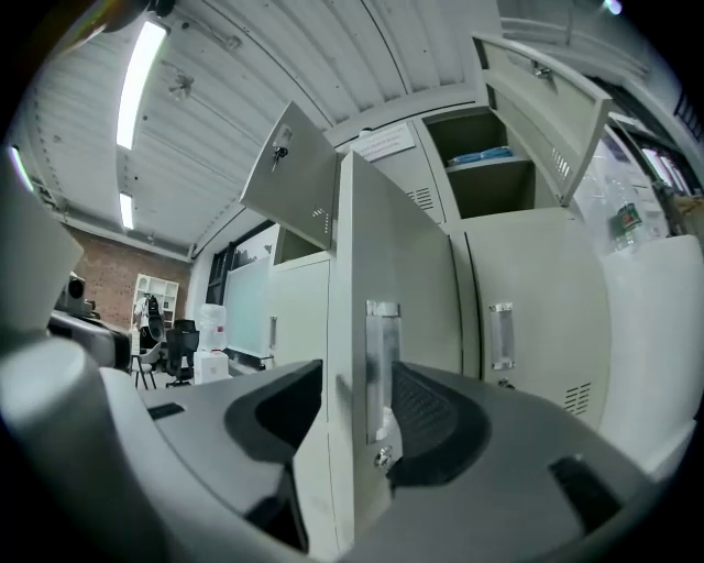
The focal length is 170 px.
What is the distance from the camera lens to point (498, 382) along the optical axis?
7.89 inches

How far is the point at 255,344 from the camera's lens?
1.790m

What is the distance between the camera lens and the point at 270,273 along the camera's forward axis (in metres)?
0.567

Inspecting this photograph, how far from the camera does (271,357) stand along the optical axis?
18.72 inches

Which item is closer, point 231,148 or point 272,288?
point 272,288

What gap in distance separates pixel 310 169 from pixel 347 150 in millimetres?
231

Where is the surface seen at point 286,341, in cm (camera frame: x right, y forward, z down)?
(-20.7, 46.0, 17.7)

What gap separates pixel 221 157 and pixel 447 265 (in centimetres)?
244.7

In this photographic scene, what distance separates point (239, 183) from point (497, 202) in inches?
104.59

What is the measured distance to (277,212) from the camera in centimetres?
30.0

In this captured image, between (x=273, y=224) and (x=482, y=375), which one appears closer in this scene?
(x=482, y=375)

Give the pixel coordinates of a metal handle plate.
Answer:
[382, 364]

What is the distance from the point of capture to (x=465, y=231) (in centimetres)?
28.7

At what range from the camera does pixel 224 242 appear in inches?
107.93

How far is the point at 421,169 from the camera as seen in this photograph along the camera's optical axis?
1.175 ft

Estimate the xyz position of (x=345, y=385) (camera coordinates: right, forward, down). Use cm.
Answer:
(-0.6, 9.7, 6.7)

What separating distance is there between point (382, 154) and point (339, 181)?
0.161 m

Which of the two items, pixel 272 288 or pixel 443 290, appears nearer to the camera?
pixel 443 290
